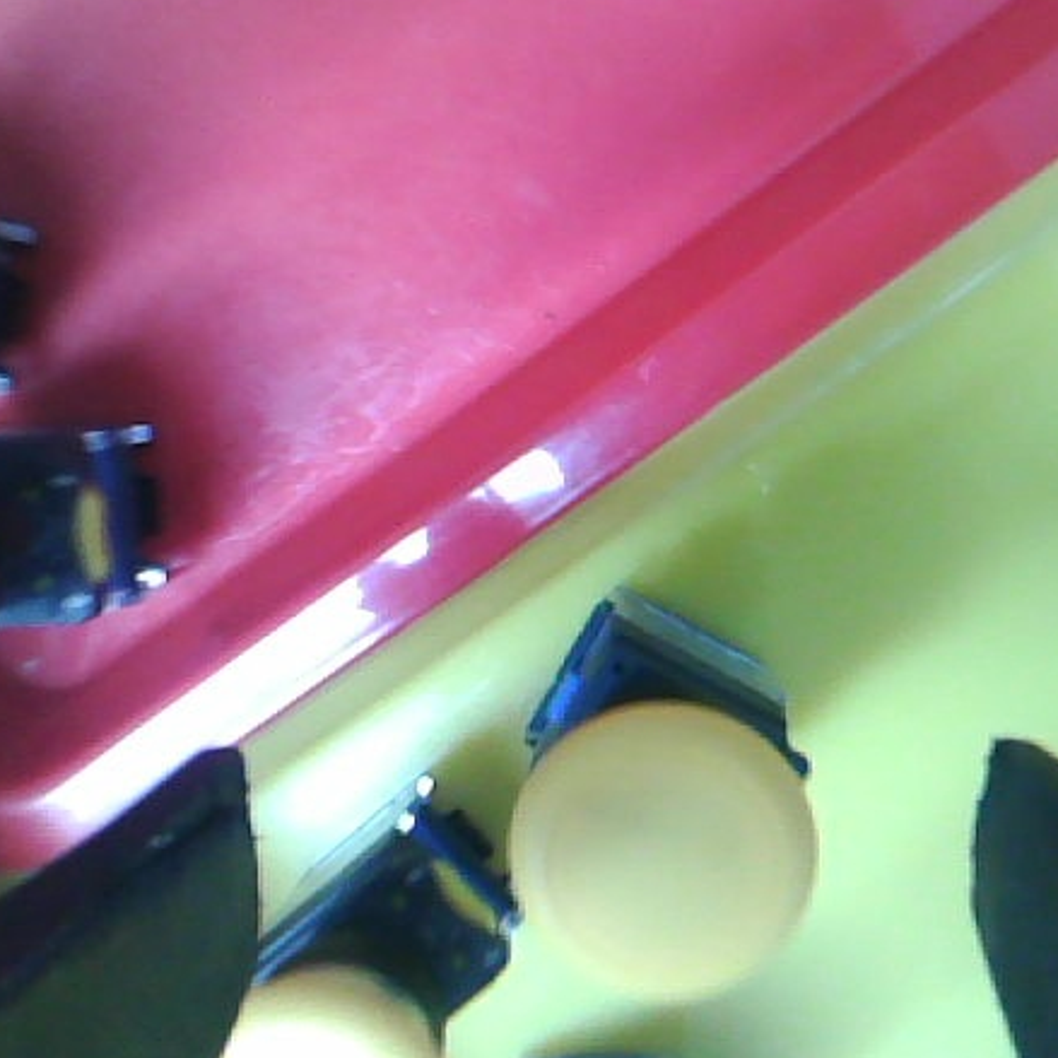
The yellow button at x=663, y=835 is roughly 0.037 metres across.
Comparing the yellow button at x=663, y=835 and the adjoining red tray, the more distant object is the adjoining red tray.
